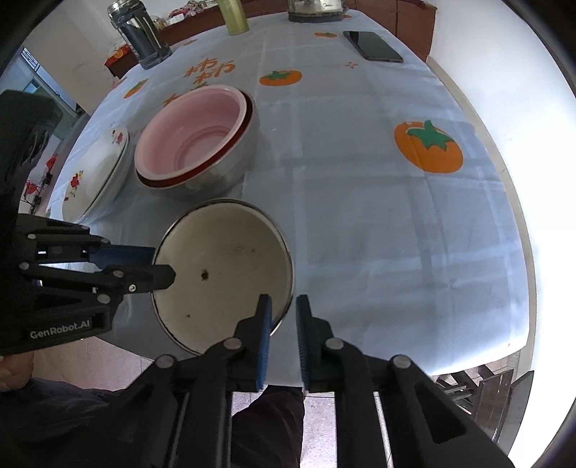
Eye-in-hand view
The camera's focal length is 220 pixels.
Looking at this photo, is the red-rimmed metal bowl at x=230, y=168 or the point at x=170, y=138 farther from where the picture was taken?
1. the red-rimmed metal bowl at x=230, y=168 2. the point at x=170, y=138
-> 2. the point at x=170, y=138
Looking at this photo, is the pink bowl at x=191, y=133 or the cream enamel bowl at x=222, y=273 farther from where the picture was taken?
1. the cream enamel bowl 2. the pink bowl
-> 2. the pink bowl
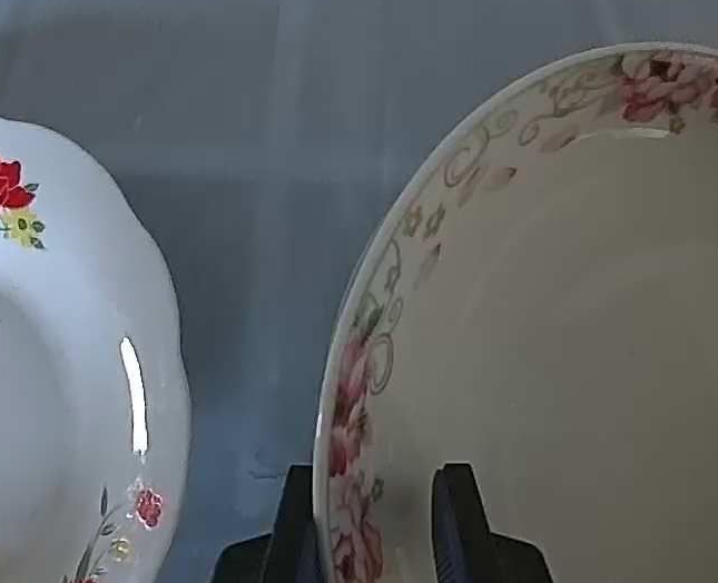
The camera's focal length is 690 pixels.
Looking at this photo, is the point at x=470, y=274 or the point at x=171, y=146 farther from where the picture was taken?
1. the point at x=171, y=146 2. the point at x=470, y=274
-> 1. the point at x=171, y=146
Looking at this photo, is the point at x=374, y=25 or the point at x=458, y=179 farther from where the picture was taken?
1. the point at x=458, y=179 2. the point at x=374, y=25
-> 2. the point at x=374, y=25
